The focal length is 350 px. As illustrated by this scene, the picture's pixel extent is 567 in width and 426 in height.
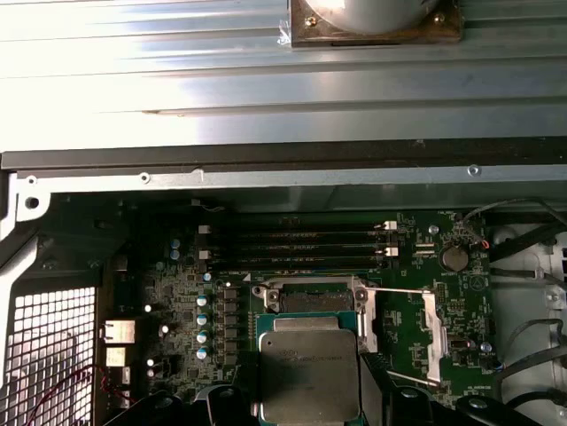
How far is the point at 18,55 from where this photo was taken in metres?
0.338

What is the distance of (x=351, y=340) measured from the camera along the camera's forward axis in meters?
0.148

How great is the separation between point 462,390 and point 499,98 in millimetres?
256

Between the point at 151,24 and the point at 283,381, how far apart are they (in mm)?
344

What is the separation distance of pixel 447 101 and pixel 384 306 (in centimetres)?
19.5

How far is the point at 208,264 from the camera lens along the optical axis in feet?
0.923

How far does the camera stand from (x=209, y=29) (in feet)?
1.097

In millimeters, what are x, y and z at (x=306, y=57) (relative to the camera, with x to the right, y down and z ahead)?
(22, -151, 329)

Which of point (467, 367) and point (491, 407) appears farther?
point (467, 367)

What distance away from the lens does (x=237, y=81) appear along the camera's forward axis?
0.328 meters

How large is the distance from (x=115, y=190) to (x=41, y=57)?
0.946 ft

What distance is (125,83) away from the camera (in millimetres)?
331

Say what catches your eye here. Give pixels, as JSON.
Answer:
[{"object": "cpu cover", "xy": [431, 333]}]

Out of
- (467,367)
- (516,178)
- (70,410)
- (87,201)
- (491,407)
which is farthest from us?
(467,367)

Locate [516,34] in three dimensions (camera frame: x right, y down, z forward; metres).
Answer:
(0.219, -0.172, 0.324)

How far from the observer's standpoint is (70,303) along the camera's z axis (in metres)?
0.227

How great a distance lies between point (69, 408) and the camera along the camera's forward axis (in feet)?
0.739

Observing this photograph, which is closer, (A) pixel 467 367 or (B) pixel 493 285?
(A) pixel 467 367
